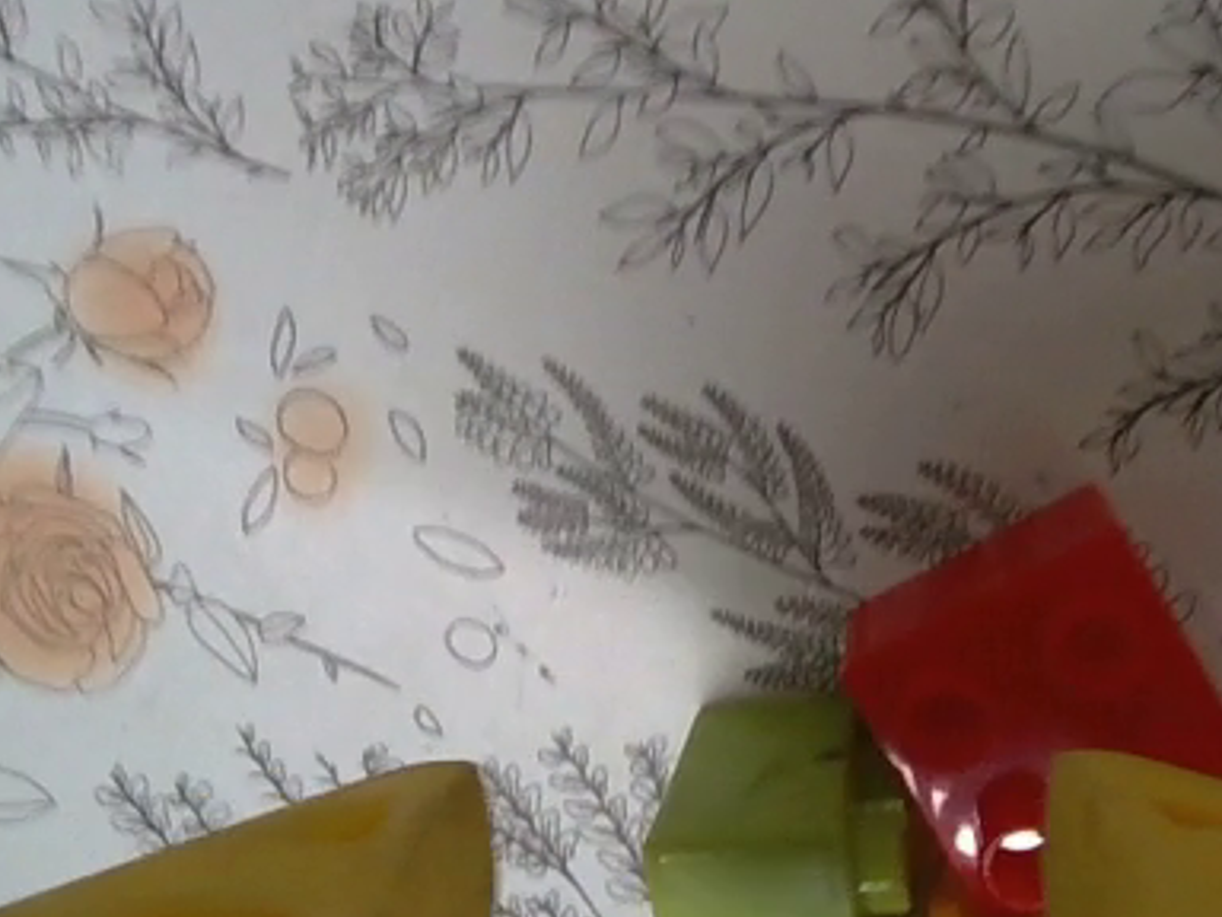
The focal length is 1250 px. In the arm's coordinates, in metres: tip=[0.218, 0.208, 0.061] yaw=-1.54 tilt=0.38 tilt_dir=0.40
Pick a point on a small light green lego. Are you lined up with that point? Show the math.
Small light green lego: pixel (778, 848)
Where the gripper would land: (826, 615)
Offset right in the picture ≈ -0.002 m
Offset up in the picture ≈ -0.013 m
Picture right, in the arm's axes = (cos(yaw), sin(yaw)) = (cos(-1.54), sin(-1.54)) = (0.031, -1.000)
Picture up, in the arm's axes = (-sin(yaw), cos(yaw)) = (1.000, 0.031)
Move = offset right × picture right + offset up × picture up = -0.002 × (0.031, -1.000) + (-0.013) × (1.000, 0.031) = (-0.013, 0.002) m
Target = tip + move = (0.218, 0.208) + (-0.013, 0.002) = (0.205, 0.210) m
Distance to move = √((-0.013)² + 0.002²) = 0.013 m
Lined up (within 0.02 m)? 0.013 < 0.02, so yes
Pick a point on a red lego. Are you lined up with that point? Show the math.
Red lego: pixel (1032, 651)
Where the gripper would land: (826, 615)
Offset right in the picture ≈ 0.021 m
Offset up in the picture ≈ 0.003 m
Picture right, in the arm's axes = (cos(yaw), sin(yaw)) = (cos(-1.54), sin(-1.54)) = (0.031, -1.000)
Picture up, in the arm's axes = (-sin(yaw), cos(yaw)) = (1.000, 0.031)
Move = offset right × picture right + offset up × picture up = 0.021 × (0.031, -1.000) + 0.003 × (1.000, 0.031) = (0.004, -0.021) m
Target = tip + move = (0.218, 0.208) + (0.004, -0.021) = (0.222, 0.187) m
Distance to move = √(0.004² + (-0.021)²) = 0.021 m
Lined up (within 0.02 m)? 0.021 ≥ 0.02, so no
